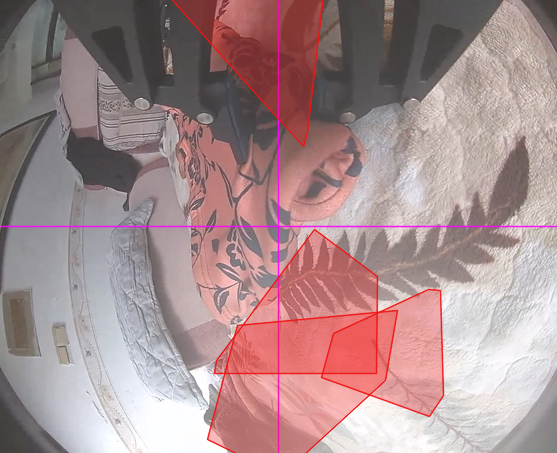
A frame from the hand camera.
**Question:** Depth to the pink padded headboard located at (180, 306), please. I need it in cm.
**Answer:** ~49.5 centimetres

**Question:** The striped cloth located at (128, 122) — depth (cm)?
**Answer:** ~67.5 centimetres

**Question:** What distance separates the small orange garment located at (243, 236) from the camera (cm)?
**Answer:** ~11.6 centimetres

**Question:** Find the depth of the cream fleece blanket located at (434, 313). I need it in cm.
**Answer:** ~7.2 centimetres

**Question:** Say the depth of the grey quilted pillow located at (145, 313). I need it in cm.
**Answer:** ~40.9 centimetres

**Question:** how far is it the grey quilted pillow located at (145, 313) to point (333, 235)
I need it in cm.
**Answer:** ~51.4 centimetres

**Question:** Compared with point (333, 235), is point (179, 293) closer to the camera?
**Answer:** nope

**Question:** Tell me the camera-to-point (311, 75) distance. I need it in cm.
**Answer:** ~11.7 centimetres

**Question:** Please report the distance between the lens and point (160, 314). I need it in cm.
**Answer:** ~43.3 centimetres

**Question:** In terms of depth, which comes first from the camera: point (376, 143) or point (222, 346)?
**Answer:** point (376, 143)

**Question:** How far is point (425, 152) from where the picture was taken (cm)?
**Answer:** ~7.2 centimetres

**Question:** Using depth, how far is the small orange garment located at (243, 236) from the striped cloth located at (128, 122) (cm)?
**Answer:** ~92.1 centimetres

